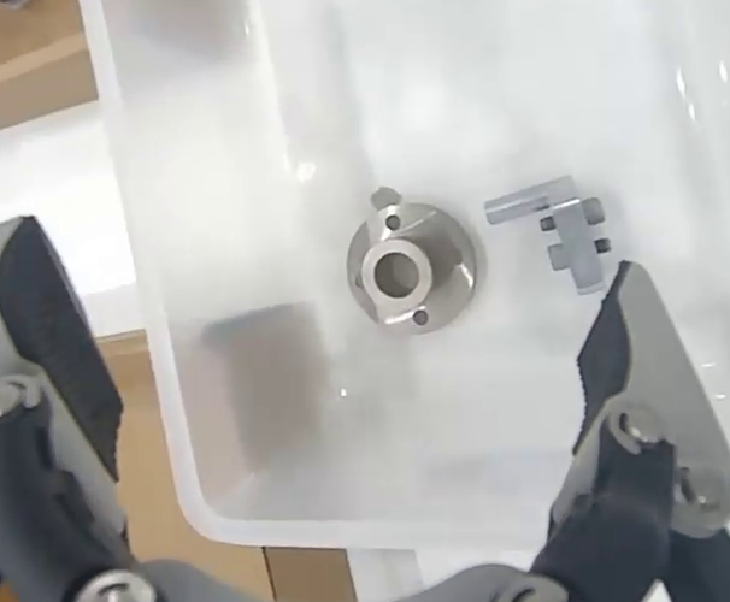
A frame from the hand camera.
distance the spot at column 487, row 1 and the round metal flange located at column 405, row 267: The straight-line distance between the spot at column 487, row 1 and the round metal flange located at column 405, row 267 is 0.109 m.
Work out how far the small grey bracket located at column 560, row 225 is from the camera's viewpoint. From the lens, the small grey bracket located at column 560, row 225 is about 0.221 m away.
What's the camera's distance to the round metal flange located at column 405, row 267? The distance between the camera and the round metal flange located at column 405, row 267 comes out to 0.236 m.
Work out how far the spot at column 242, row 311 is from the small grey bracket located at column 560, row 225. The 3D distance between the spot at column 242, row 311 and the small grey bracket located at column 560, row 225 comes to 0.126 m.
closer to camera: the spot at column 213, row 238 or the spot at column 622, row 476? Comparing the spot at column 213, row 238 with the spot at column 622, row 476, the nearer to the camera is the spot at column 622, row 476.
